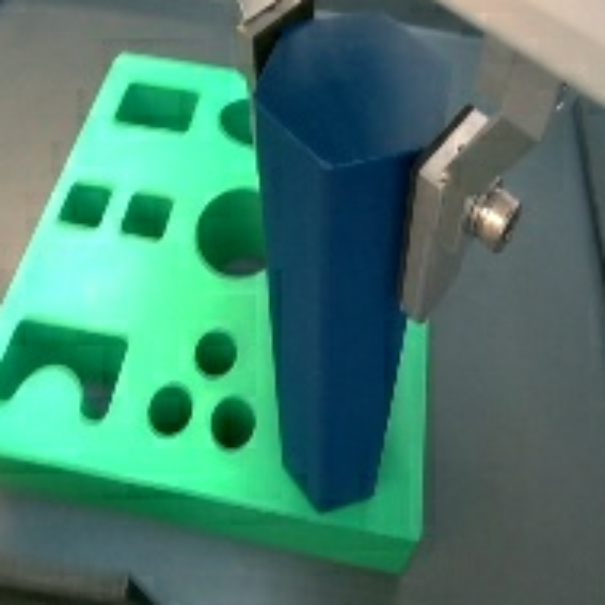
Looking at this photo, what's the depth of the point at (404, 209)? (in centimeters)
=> Close to 12.3 centimeters.
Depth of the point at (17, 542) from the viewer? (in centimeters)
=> 26.8 centimeters from the camera.
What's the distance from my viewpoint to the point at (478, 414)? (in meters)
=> 0.301 meters from the camera.
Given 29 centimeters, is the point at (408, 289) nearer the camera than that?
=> yes
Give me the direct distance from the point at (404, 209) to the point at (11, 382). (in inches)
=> approx 9.3 inches
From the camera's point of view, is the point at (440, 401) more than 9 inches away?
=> yes
